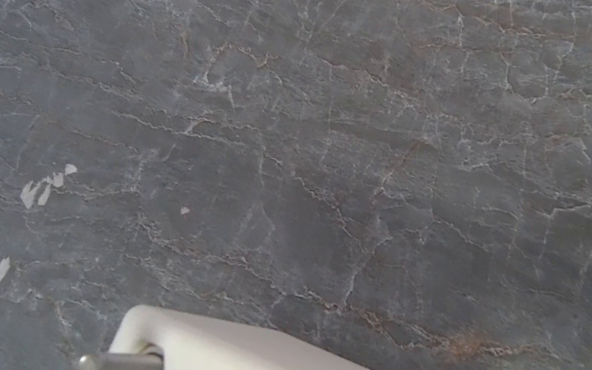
the spot at (464, 191) distance to camera (mm) = 239
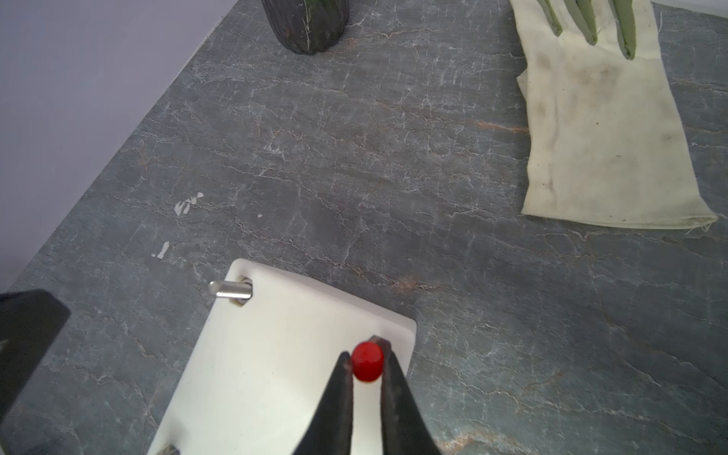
the cream glove @ (592, 116) distance to camera (mm) = 227
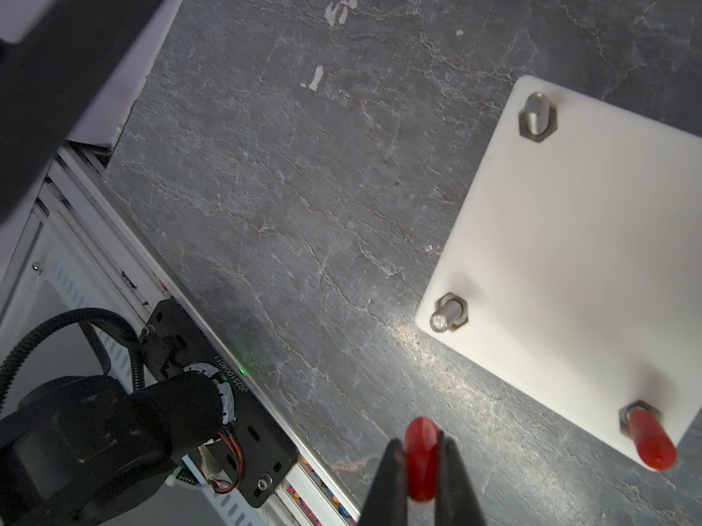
the red sleeve @ (649, 444) distance to camera (mm) = 101
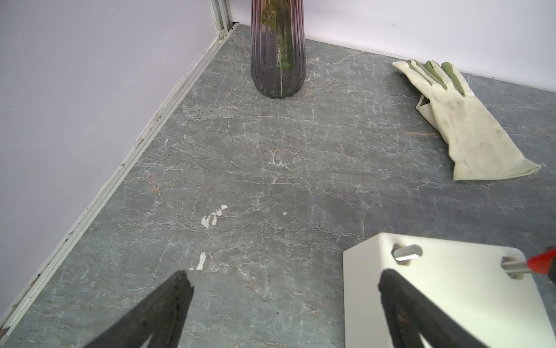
the dark vase @ (278, 51) distance to camera (mm) = 317
